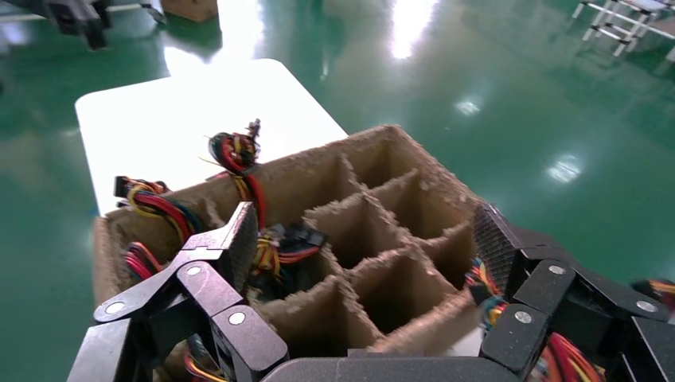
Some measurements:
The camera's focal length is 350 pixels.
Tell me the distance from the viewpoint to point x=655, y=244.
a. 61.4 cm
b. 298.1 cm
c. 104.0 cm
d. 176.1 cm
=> d
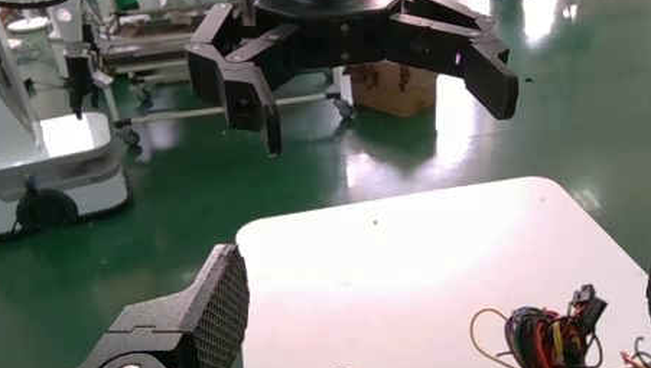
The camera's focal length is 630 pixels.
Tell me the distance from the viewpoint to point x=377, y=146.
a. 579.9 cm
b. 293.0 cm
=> b
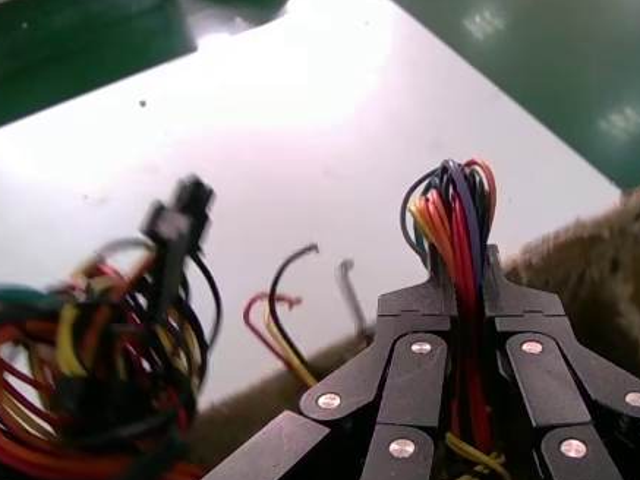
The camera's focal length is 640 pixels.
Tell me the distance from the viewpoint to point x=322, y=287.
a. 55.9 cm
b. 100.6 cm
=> a
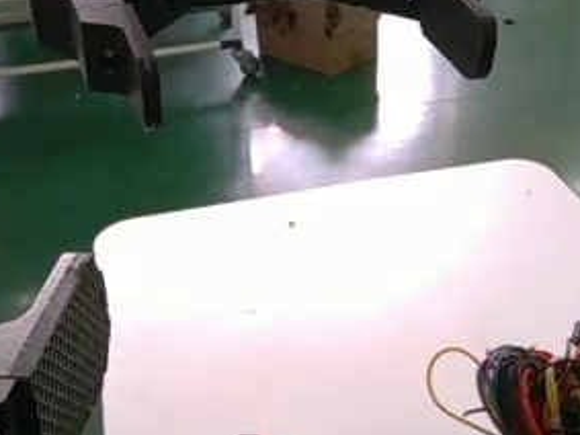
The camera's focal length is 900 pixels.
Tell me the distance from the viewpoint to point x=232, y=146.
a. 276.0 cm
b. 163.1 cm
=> a
